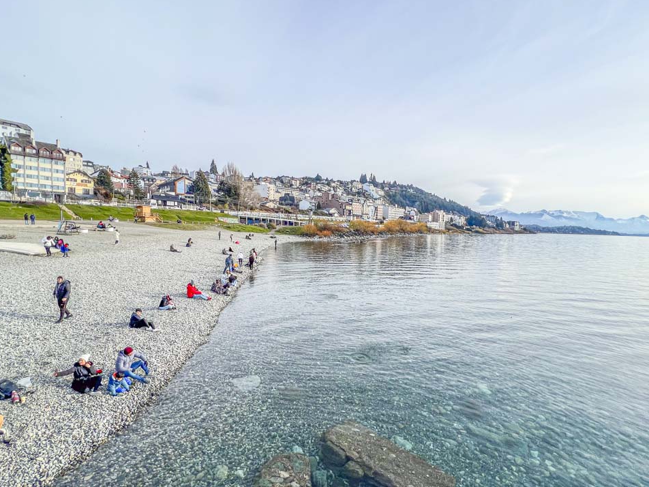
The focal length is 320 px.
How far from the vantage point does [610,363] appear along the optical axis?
1686cm

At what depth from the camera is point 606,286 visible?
1554 inches

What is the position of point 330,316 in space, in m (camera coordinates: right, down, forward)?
(0.52, 5.46, 23.34)

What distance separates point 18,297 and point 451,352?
27022mm

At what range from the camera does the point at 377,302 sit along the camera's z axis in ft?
91.9

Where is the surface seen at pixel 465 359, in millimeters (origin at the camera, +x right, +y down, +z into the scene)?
(7514, 6228, 16640)

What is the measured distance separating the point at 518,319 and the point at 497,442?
53.4ft

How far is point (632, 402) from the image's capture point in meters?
13.2

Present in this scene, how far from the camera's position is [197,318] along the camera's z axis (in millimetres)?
21596

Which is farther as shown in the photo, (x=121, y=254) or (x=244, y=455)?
(x=121, y=254)

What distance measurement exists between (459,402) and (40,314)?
22.8m

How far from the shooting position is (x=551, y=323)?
23206 millimetres

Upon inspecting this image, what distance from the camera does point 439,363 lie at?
16186 mm

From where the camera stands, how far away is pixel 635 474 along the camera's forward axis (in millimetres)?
9375

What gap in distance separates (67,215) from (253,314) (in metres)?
71.0

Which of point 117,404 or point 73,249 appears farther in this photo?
point 73,249

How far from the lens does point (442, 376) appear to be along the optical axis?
48.5 ft

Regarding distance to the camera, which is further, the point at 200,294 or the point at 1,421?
the point at 200,294

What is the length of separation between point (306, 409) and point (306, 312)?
1229cm

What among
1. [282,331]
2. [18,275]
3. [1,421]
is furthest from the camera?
[18,275]

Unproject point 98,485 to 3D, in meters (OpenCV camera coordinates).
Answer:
(-5.93, 6.39, 8.50)

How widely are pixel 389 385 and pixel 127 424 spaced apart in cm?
1008

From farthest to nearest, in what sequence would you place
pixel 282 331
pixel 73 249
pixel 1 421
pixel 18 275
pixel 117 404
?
pixel 73 249 > pixel 18 275 > pixel 282 331 > pixel 117 404 > pixel 1 421
